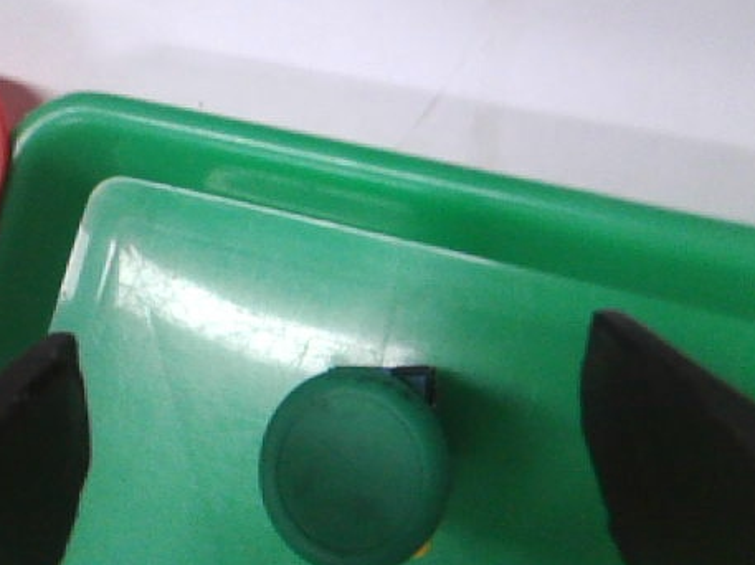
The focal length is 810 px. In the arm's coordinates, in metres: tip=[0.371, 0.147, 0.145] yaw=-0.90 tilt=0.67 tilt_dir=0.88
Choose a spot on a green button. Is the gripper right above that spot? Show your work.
Green button: at (354, 453)
Going straight down, the gripper lands at: (383, 392)
Offset right in the picture ≈ -0.007 m
Offset up in the picture ≈ -0.011 m
Picture right, in the arm's axes = (cos(yaw), sin(yaw)) = (cos(-0.90), sin(-0.90)) = (0.622, -0.783)
Picture up, in the arm's axes = (-sin(yaw), cos(yaw)) = (0.783, 0.622)
Move = offset right · picture right + offset up · picture up = -0.007 · (0.622, -0.783) + (-0.011) · (0.783, 0.622) = (-0.013, -0.001) m
Goal = tip + move = (0.371, 0.147) + (-0.013, -0.001) = (0.358, 0.146) m
Length of the move = √((-0.013)² + (-0.001)²) = 0.013 m
Lined up (within 0.02 m)? 0.013 < 0.02, so yes
